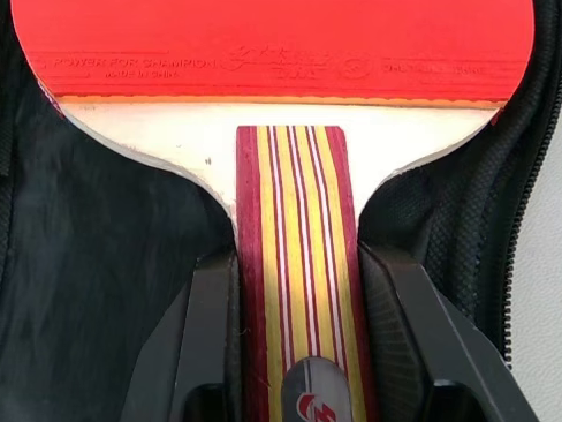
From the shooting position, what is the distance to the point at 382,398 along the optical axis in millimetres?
73

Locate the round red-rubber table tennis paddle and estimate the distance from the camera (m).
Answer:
(271,9), 0.121 m

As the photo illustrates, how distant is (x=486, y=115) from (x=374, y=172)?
3.6 cm

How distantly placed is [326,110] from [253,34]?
1.10 inches

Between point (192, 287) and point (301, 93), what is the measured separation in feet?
0.204

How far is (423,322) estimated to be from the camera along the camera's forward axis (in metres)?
0.068

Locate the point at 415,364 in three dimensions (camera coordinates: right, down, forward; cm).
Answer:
(1.8, 2.1, 6.4)

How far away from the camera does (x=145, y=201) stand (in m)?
0.120

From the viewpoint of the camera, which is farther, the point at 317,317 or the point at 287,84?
the point at 287,84

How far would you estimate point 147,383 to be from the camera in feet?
0.196

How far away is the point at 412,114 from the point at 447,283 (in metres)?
0.043

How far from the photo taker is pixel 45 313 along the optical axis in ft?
0.345

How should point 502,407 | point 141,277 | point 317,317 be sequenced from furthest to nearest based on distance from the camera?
point 141,277
point 317,317
point 502,407

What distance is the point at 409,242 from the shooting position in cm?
12.0

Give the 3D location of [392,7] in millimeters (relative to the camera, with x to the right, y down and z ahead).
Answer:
(30, -55, 125)

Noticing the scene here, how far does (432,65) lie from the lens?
0.400 ft

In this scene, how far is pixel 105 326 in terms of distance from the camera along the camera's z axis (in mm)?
104

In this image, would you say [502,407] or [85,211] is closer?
[502,407]
